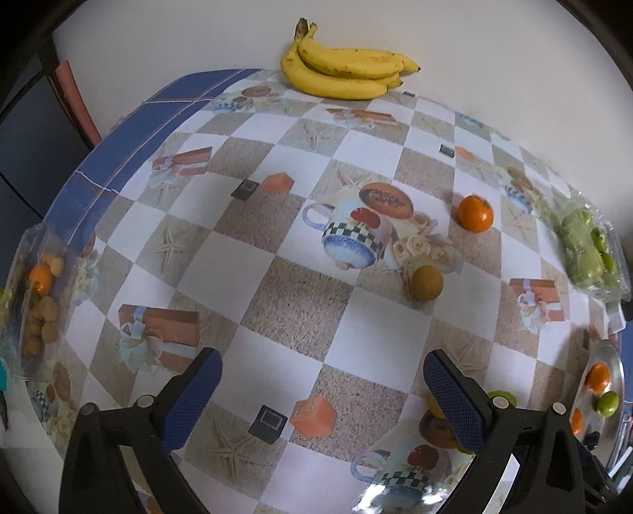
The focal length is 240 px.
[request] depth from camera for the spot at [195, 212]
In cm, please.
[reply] about 20.5 centimeters
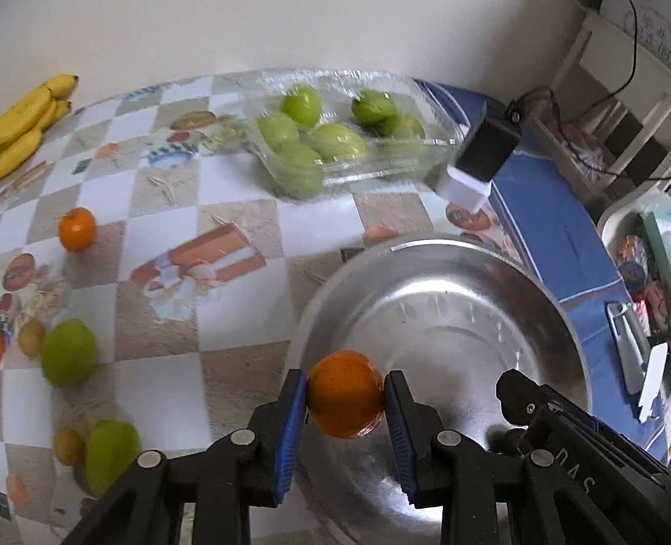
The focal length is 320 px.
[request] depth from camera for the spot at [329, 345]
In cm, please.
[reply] about 18.8 centimeters
